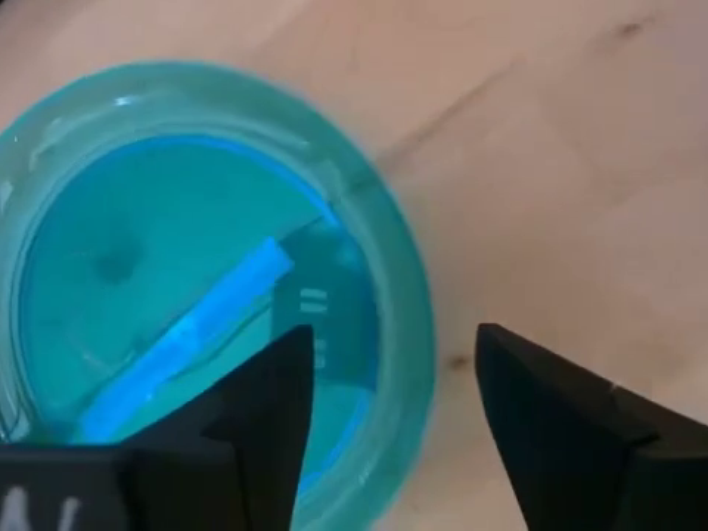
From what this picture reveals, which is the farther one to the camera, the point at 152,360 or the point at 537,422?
the point at 152,360

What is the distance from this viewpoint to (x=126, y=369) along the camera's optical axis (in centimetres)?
14.4

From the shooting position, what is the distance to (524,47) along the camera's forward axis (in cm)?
12.7

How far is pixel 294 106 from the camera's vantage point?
0.445 ft

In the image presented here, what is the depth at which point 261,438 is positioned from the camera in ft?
0.220

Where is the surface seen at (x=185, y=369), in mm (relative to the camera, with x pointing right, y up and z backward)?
(-50, -31, -141)

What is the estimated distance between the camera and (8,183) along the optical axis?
0.146 metres

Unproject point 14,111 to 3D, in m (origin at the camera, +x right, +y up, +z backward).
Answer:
(-0.109, 0.049, -0.151)

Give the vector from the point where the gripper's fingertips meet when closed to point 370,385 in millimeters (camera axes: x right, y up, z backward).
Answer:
(-4, -13, -25)

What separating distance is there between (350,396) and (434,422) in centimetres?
2.5

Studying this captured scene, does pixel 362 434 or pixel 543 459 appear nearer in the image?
pixel 543 459

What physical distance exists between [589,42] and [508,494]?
0.124 metres

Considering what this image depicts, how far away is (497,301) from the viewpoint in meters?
0.131

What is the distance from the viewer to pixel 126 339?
5.67 inches

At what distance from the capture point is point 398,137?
13.3 centimetres

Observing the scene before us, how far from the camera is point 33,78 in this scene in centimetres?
14.9

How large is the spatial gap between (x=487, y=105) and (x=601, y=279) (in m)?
0.055

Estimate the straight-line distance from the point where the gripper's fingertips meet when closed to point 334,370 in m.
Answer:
0.031

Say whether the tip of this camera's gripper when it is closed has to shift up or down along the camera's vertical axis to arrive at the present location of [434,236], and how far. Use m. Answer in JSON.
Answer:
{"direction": "up", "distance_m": 0.028}

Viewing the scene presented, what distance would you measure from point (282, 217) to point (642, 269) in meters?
0.097

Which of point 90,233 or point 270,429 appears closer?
point 270,429

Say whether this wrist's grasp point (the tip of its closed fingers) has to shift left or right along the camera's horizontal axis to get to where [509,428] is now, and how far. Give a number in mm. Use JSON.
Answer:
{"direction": "right", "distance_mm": 20}

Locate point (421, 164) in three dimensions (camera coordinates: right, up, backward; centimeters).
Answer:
(1.8, 2.8, -13.2)

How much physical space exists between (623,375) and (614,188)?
5.0 centimetres

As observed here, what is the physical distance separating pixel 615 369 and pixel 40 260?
17.0cm
